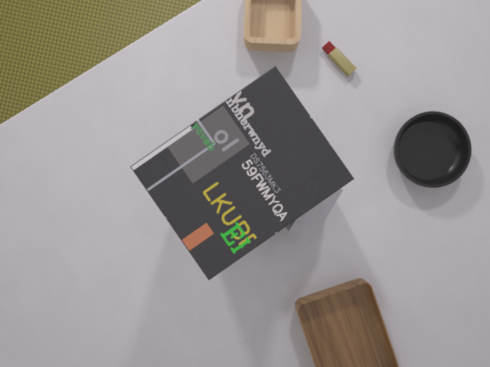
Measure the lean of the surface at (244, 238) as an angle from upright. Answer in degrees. 90°
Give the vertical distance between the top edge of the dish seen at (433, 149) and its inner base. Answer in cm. 1.6 cm
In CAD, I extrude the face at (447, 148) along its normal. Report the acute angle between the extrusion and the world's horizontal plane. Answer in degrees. 90°
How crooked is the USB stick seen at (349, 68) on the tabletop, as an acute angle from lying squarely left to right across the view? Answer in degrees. 47°
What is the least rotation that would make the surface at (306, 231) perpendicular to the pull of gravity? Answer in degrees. 0°
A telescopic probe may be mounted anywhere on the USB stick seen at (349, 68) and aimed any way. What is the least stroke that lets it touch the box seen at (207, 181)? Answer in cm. 11.3 cm
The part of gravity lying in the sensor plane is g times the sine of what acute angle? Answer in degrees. 1°
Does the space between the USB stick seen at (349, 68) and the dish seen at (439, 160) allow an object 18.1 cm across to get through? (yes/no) no
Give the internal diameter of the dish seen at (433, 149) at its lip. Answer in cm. 8.4 cm
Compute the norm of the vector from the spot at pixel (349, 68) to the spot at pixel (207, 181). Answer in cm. 30.2 cm
